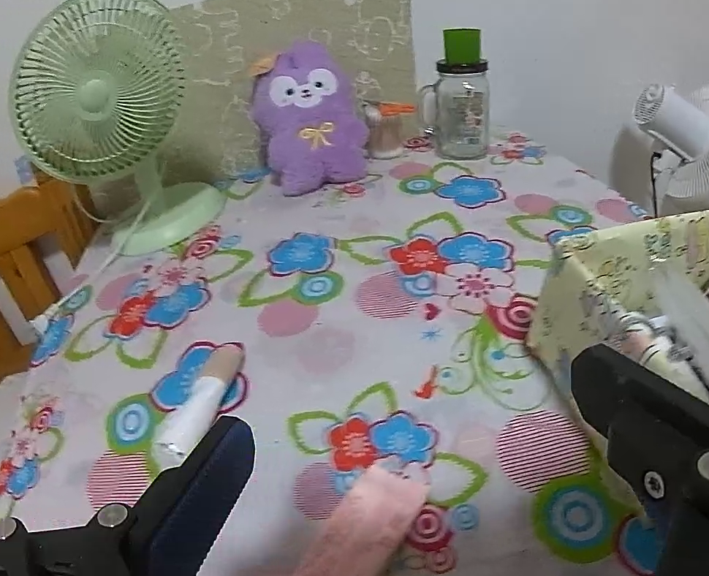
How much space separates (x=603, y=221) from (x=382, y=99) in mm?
414

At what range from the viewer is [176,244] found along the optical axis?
54.1 cm

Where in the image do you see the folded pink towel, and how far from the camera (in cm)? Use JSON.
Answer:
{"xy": [356, 544], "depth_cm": 21.1}

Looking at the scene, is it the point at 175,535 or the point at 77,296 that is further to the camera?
the point at 77,296

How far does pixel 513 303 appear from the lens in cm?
35.7

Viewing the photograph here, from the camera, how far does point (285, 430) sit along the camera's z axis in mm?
294

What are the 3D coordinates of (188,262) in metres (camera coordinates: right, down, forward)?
(-0.195, -0.029, 0.499)

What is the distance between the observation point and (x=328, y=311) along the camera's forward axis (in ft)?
1.27

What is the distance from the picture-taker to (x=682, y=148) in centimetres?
64.9

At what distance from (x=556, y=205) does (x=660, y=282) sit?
287 millimetres

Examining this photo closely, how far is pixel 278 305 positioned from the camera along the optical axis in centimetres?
40.6

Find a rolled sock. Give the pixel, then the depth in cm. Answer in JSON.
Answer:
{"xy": [202, 402], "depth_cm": 30.3}

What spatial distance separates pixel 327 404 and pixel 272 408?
4.1cm

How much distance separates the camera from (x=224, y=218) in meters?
0.58

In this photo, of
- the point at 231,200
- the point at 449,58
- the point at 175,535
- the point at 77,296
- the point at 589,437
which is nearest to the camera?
the point at 175,535

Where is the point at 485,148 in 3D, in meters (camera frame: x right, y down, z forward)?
(0.186, -0.204, 0.613)

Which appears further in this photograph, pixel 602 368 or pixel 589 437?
pixel 589 437

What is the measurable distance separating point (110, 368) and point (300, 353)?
0.19 meters

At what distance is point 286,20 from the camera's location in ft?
1.92
